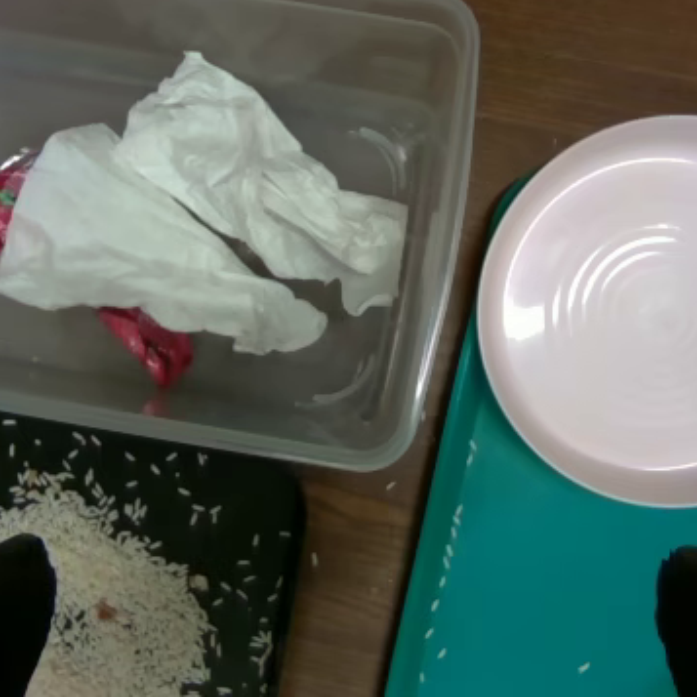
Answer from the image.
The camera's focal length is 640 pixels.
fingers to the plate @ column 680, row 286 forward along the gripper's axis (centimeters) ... 23
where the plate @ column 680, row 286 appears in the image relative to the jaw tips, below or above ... above
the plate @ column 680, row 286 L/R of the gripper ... right
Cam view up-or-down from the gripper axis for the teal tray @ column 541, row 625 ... down
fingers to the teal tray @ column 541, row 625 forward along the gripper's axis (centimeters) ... 16
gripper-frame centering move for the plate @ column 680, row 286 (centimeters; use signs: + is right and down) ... 16, 4
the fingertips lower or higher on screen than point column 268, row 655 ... higher
